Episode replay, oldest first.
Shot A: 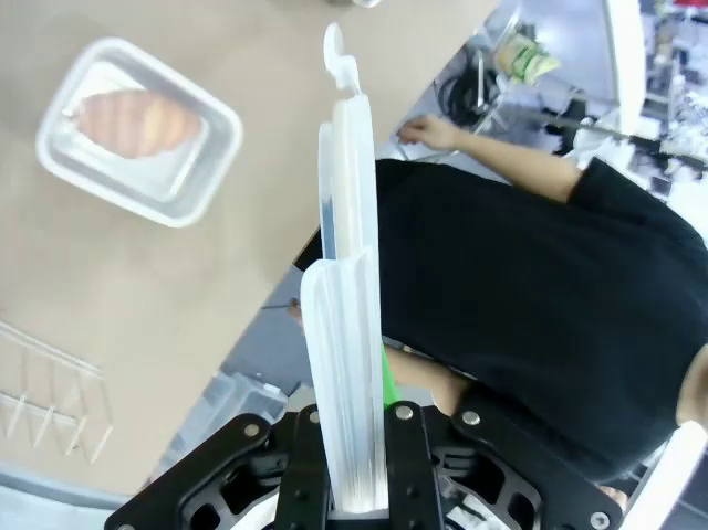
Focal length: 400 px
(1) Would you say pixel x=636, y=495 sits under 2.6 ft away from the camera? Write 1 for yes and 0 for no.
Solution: 0
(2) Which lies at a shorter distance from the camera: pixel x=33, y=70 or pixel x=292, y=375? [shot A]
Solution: pixel x=33, y=70
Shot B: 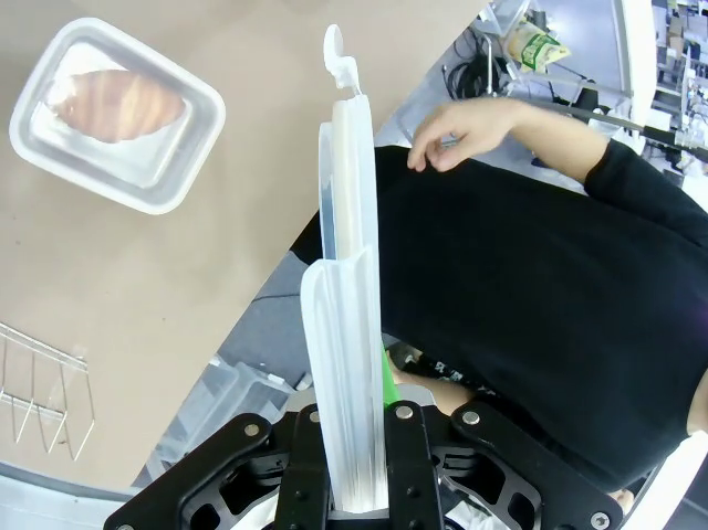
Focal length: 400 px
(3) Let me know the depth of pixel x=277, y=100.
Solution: 1.4 ft
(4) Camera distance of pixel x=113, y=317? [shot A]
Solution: 1.4 ft
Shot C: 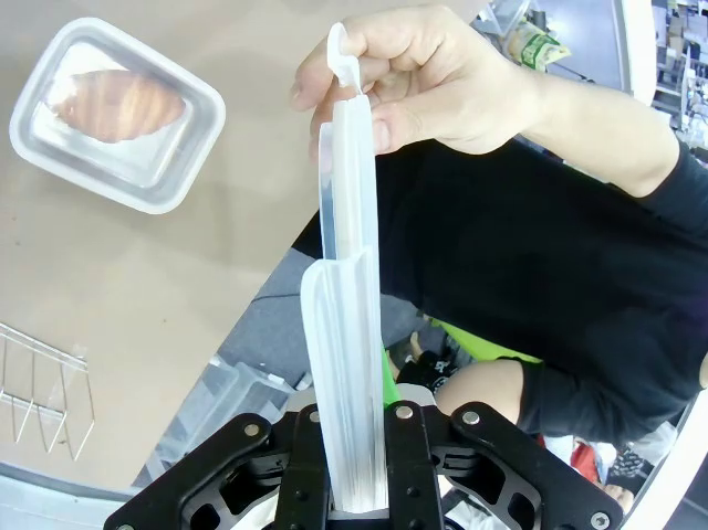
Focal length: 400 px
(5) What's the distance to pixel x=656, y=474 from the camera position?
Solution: 5.8 ft
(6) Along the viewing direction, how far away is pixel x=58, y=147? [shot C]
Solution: 1.0 ft
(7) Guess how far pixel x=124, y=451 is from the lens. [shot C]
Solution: 1.6 ft
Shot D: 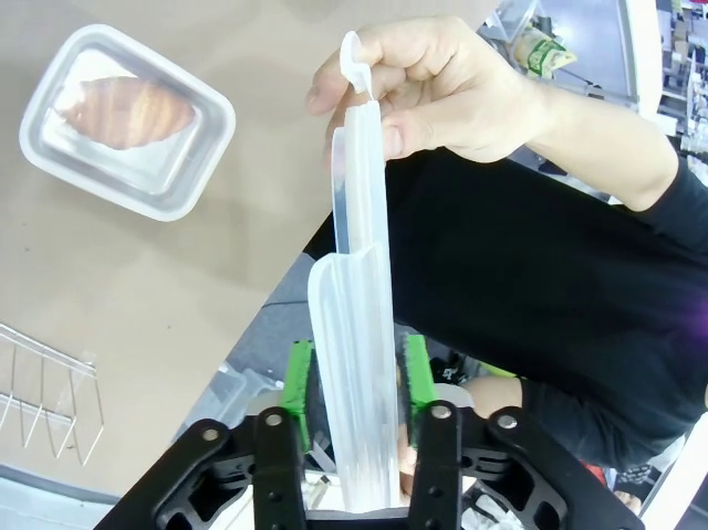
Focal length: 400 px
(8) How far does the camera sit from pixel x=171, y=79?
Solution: 1.0 ft
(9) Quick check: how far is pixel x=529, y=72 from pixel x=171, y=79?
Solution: 6.7 ft
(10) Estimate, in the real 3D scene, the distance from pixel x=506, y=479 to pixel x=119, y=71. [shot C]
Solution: 1.3 ft
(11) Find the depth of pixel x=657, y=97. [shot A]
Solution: 13.8 ft
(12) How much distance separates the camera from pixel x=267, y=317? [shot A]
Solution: 5.8 ft
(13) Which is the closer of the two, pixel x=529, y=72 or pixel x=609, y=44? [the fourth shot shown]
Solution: pixel x=529, y=72
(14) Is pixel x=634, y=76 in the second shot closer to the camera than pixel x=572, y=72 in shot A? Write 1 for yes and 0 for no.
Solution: 1
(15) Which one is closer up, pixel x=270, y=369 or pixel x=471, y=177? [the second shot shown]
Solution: pixel x=471, y=177
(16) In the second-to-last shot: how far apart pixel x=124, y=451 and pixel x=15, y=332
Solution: 0.8 ft
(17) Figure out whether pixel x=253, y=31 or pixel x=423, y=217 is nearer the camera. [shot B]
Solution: pixel x=253, y=31
